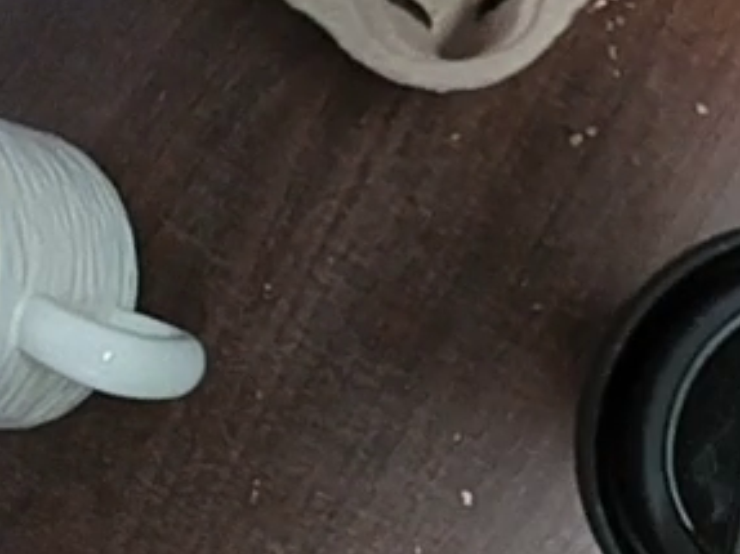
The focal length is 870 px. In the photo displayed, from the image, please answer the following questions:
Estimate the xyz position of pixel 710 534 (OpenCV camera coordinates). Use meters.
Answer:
(0.060, 0.047, 0.143)

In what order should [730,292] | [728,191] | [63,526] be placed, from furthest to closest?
[63,526], [728,191], [730,292]

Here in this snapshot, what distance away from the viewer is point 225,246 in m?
0.286

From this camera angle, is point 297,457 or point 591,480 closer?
point 591,480

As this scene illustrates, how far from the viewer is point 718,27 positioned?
270mm

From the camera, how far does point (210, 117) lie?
0.290 m

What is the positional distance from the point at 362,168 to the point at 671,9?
0.389ft

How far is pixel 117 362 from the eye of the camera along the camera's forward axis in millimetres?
216

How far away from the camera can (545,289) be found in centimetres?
27.2

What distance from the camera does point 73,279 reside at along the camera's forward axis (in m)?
0.242

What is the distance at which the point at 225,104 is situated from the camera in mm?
289

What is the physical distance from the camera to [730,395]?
5.66 inches

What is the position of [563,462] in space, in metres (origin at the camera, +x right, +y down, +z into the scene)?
(0.061, 0.060, 0.269)

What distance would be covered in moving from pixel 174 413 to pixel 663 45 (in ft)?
0.675

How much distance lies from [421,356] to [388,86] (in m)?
0.089

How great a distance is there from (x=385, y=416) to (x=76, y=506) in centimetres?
11.5

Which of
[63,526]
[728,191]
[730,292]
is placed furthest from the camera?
[63,526]

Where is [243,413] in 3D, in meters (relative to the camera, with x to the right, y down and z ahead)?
(-0.042, 0.045, 0.282)

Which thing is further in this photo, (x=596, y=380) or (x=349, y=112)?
(x=349, y=112)

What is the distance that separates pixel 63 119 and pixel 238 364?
108mm

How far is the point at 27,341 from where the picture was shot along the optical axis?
0.216 m

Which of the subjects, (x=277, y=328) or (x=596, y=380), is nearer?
(x=596, y=380)

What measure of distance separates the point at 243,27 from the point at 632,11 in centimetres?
13.4
